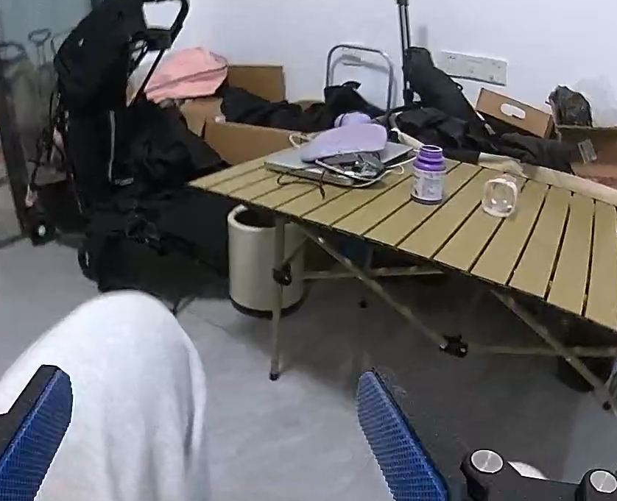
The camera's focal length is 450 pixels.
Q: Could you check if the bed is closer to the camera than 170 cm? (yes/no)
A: The camera can't see the bed from here.
Q: Tell me how far into the scene the small jar at 430,173 sits, measured from the camera. Tell me briefly.
A: 78.9 cm, roughly.
Q: camera to the cream bin distance pls
Tell me briefly.
A: Around 120.4 cm.
